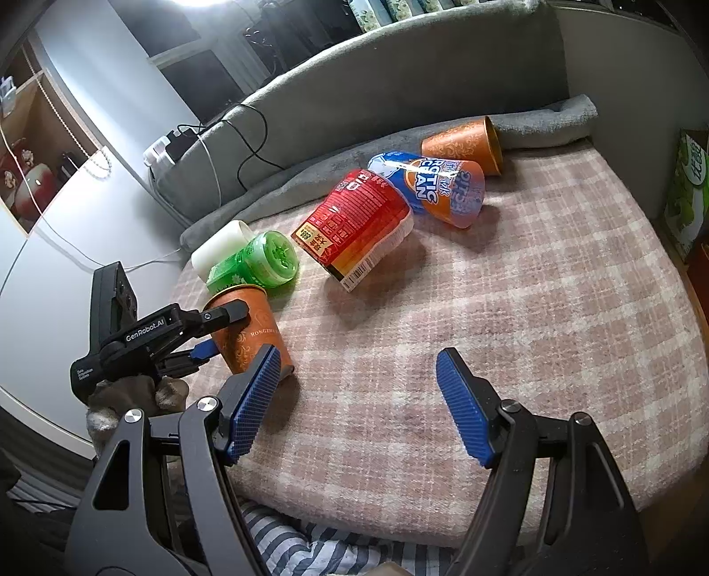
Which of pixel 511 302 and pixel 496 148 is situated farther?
pixel 496 148

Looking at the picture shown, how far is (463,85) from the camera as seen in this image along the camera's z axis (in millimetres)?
263

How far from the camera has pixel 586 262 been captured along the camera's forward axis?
0.160 meters

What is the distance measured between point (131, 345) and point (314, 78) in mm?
364

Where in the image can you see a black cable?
(252, 151)

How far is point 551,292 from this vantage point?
16.7 centimetres

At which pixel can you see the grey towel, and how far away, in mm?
[545,120], 219 mm

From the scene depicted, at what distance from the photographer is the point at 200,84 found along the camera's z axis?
705 mm

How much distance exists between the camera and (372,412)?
18.2 cm

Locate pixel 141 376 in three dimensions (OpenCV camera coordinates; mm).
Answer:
(-164, 74, 151)

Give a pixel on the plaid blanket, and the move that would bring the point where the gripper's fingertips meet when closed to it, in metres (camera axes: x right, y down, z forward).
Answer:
(509,310), offset (0.112, -0.014, 0.048)

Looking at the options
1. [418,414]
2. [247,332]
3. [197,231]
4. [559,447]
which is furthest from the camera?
[197,231]

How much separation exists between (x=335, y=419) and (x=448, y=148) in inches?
10.87

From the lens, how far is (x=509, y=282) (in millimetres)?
190

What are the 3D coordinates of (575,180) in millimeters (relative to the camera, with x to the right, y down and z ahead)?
(229, -104, 202)

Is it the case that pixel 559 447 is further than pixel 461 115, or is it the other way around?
pixel 461 115

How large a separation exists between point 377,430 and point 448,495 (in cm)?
7.0

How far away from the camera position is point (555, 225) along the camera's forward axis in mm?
193

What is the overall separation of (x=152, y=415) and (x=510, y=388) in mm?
256

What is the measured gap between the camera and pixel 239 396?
79 mm
